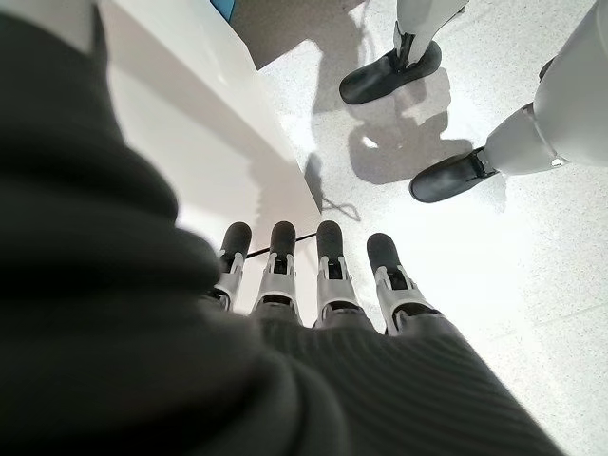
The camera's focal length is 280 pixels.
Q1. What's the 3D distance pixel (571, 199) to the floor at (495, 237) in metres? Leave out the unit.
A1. 0.128

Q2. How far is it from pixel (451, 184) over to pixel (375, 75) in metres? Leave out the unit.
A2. 0.237

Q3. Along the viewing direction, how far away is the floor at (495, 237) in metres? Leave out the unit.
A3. 0.493

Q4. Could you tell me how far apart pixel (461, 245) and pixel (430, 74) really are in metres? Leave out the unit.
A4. 0.319

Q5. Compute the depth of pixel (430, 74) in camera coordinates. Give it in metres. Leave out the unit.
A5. 0.519

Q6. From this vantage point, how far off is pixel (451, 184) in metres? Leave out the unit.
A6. 0.473

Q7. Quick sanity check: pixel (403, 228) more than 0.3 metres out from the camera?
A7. yes

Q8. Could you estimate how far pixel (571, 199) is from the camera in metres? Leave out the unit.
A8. 0.457

